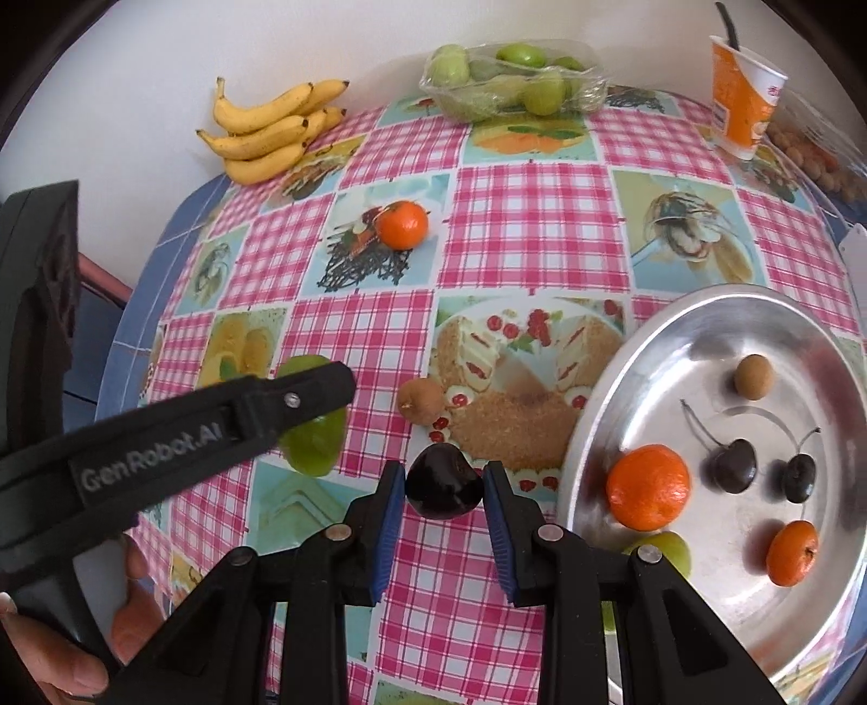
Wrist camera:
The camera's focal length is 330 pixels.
<question>Reading the image from right to left, which do you come to first, the green apple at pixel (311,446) or the dark cherry at pixel (444,488)?</question>
<answer>The dark cherry.</answer>
<question>After a left-right flip of the picture, where would the dark cherry at pixel (444,488) sit relative to the green apple: right or left?</question>
<answer>Left.</answer>
<question>Suppose a cable pulls the dark cherry at pixel (444,488) and the small brown fruit at pixel (420,397) toward the lens at the same speed. Does the small brown fruit at pixel (420,397) arrive first?</question>
<answer>No.</answer>
